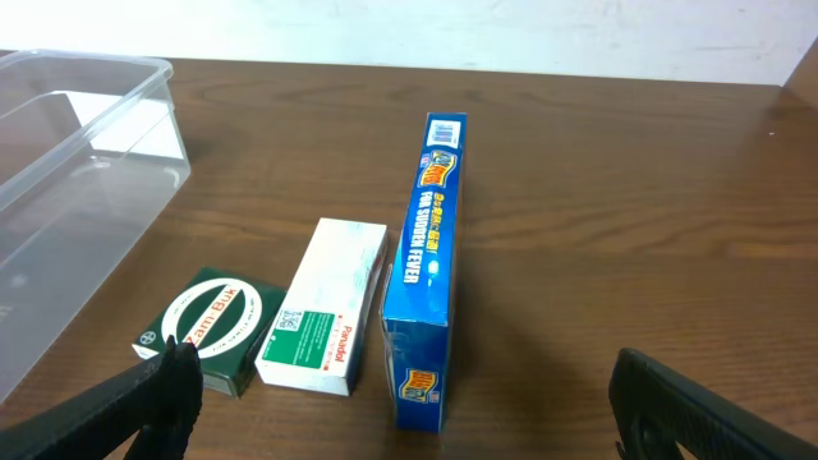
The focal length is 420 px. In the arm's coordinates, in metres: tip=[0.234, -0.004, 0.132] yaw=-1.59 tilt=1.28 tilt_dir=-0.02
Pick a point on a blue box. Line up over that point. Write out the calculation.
Blue box: pixel (418, 298)
Where the gripper would land: below the image
Offset right in the image ≈ 0.006 m
Offset up in the image ≈ 0.057 m
Image right, in the arm's axes = (cos(yaw), sin(yaw)) = (cos(-1.59), sin(-1.59)) = (-0.019, -1.000)
Image up, in the arm's axes = (-sin(yaw), cos(yaw)) = (1.000, -0.019)
Move = offset right · image right + offset up · image up = 0.006 · (-0.019, -1.000) + 0.057 · (1.000, -0.019) = (0.057, -0.007) m
Target = tip + move = (0.234, -0.004) + (0.057, -0.007) = (0.291, -0.011) m
Length of the move = √(0.057² + (-0.007)²) = 0.057 m
Already lined up (within 0.02 m)? 0.057 ≥ 0.02, so no
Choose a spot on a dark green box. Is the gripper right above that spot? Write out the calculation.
Dark green box: pixel (220, 314)
Where the gripper would land: below the image
Offset right in the image ≈ -0.109 m
Offset up in the image ≈ 0.100 m
Image right, in the arm's axes = (cos(yaw), sin(yaw)) = (cos(-1.59), sin(-1.59)) = (-0.019, -1.000)
Image up, in the arm's axes = (-sin(yaw), cos(yaw)) = (1.000, -0.019)
Move = offset right · image right + offset up · image up = -0.109 · (-0.019, -1.000) + 0.100 · (1.000, -0.019) = (0.102, 0.107) m
Target = tip + move = (0.234, -0.004) + (0.102, 0.107) = (0.336, 0.103) m
Length of the move = √(0.102² + 0.107²) = 0.148 m
Lined up (within 0.02 m)? 0.148 ≥ 0.02, so no
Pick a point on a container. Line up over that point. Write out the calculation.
Container: pixel (95, 166)
Where the gripper would land: below the image
Offset right in the image ≈ -0.196 m
Offset up in the image ≈ 0.171 m
Image right, in the arm's axes = (cos(yaw), sin(yaw)) = (cos(-1.59), sin(-1.59)) = (-0.019, -1.000)
Image up, in the arm's axes = (-sin(yaw), cos(yaw)) = (1.000, -0.019)
Move = offset right · image right + offset up · image up = -0.196 · (-0.019, -1.000) + 0.171 · (1.000, -0.019) = (0.175, 0.193) m
Target = tip + move = (0.234, -0.004) + (0.175, 0.193) = (0.409, 0.189) m
Length of the move = √(0.175² + 0.193²) = 0.261 m
Already lined up (within 0.02 m)? 0.261 ≥ 0.02, so no
